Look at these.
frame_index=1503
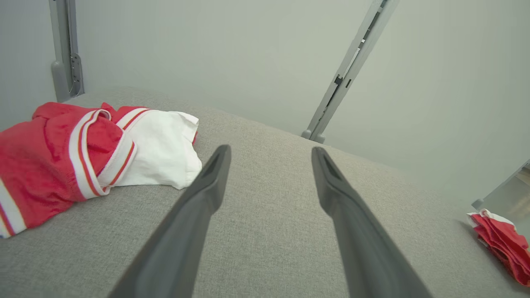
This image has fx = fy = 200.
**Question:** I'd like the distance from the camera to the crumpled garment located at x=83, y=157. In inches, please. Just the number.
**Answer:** 8.1

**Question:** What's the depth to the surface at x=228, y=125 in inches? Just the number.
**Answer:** 17.3

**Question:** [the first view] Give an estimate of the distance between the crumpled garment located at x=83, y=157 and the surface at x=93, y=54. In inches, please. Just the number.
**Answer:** 31.9

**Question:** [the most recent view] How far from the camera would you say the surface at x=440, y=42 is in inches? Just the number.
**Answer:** 27.8

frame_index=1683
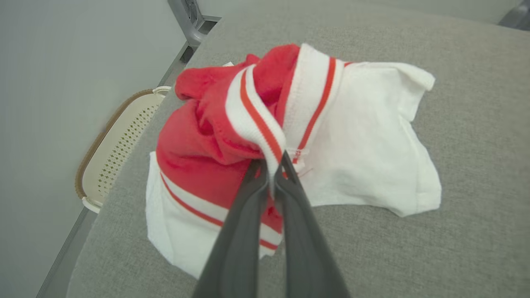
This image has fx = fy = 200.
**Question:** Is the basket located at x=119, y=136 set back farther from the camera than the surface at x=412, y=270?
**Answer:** Yes.

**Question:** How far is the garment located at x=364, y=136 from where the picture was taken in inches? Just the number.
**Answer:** 5.4

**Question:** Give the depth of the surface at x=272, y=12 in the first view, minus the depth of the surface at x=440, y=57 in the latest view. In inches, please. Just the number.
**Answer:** 18.5

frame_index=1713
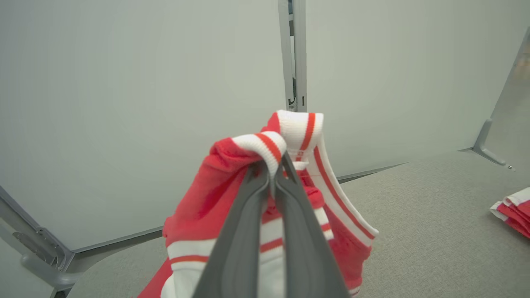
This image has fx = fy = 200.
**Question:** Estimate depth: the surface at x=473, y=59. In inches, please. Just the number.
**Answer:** 31.4

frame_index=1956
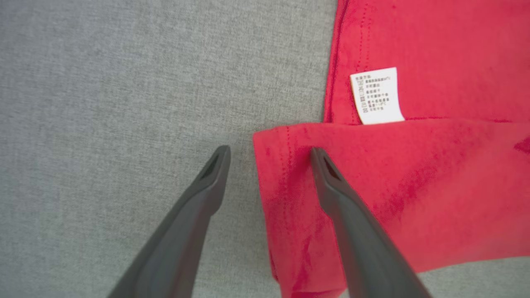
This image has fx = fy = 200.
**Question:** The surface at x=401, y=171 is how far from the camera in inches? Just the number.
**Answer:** 4.4

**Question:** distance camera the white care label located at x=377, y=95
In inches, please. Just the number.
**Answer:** 4.5

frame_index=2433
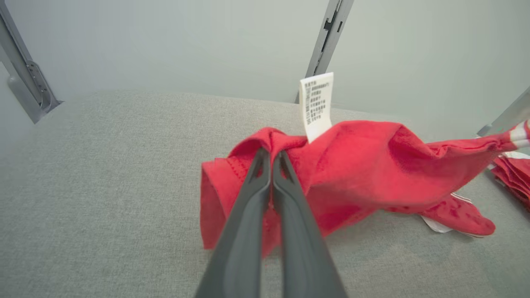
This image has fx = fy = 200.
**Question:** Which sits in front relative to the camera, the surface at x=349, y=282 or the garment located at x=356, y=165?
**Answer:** garment located at x=356, y=165

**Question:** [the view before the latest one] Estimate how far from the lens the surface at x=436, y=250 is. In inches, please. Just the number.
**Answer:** 4.4

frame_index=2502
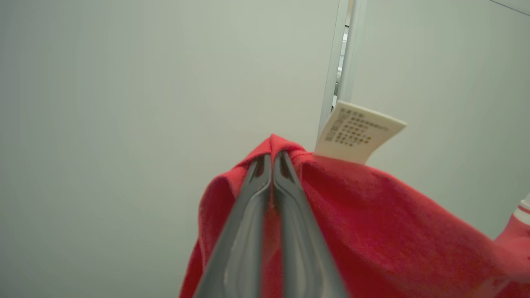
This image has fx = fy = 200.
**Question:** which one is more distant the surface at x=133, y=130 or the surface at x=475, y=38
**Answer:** surface at x=475, y=38

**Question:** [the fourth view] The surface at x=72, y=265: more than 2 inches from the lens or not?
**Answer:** Yes.

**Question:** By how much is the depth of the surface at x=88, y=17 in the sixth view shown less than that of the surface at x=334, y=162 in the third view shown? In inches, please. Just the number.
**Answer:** 17.3

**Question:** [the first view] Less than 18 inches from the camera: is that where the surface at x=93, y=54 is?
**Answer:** No.

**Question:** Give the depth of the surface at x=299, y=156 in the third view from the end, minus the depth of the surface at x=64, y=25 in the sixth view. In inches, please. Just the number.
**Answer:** -14.0

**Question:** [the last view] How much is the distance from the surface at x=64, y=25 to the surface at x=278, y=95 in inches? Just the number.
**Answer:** 22.1

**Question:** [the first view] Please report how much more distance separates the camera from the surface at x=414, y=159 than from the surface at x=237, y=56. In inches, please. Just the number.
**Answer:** 8.0

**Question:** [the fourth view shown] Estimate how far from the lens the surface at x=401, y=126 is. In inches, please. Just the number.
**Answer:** 4.5

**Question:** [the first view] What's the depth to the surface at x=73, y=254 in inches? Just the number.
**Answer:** 6.9

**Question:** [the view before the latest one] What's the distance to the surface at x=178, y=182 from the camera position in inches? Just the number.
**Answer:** 10.4

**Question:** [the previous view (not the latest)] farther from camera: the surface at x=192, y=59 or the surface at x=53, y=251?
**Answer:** surface at x=192, y=59

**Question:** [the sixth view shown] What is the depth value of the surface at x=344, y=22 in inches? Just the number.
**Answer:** 23.6

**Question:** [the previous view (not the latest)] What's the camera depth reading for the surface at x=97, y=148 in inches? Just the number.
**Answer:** 11.2

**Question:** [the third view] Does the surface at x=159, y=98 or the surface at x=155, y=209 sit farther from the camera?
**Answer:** surface at x=155, y=209

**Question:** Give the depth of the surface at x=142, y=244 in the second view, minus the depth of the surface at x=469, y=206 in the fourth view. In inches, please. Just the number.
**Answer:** 2.5

